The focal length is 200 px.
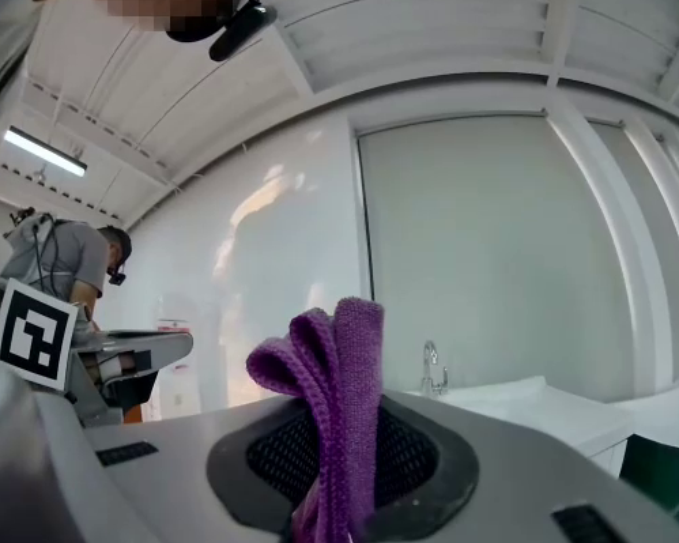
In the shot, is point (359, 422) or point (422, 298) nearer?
point (359, 422)

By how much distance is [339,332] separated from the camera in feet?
0.263

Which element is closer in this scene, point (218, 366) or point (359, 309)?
point (359, 309)

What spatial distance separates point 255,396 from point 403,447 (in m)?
1.220

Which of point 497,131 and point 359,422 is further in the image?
point 497,131

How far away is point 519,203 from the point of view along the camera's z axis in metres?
0.917

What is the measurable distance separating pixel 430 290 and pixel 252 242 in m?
1.104

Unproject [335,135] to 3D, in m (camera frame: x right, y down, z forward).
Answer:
(-0.034, -0.950, 1.308)

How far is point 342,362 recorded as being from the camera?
76 mm

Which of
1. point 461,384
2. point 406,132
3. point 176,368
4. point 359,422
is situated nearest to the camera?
point 359,422

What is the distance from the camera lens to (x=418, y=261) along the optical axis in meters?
1.044

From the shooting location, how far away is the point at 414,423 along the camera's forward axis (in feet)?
0.192

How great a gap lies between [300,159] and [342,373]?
1549mm

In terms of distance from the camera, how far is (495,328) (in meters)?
0.817

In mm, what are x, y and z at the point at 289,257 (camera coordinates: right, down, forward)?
(-282, -77, 1140)

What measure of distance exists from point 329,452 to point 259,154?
6.455 feet

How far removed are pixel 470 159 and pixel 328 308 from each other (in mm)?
1254

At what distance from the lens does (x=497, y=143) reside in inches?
41.43

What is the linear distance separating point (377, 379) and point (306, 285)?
98.9cm

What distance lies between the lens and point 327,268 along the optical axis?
103.4cm

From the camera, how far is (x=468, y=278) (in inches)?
36.56

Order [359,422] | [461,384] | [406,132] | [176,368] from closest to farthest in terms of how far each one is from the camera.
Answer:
[359,422], [461,384], [176,368], [406,132]

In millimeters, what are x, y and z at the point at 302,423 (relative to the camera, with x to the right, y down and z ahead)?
(-15, 60, 69)
